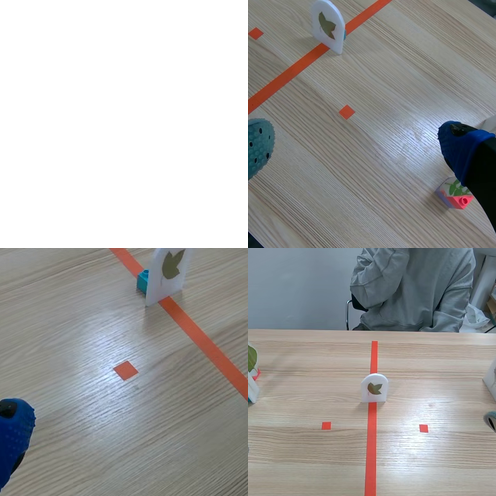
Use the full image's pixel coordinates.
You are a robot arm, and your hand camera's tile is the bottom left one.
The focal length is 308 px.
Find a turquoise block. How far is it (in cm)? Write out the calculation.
Location: (143, 281)
Endpoints: (141, 292), (143, 270)
Size in the image = √((143 − 141)² + (292 − 270)²) = 22 px
True size ≈ 2.6 cm
Distance from the camera = focal length × true size / size in the image = 308 × 2.6 / 22 = 36.4 cm
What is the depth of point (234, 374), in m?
0.342
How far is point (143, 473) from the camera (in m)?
0.282
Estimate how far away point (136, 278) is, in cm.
40.4
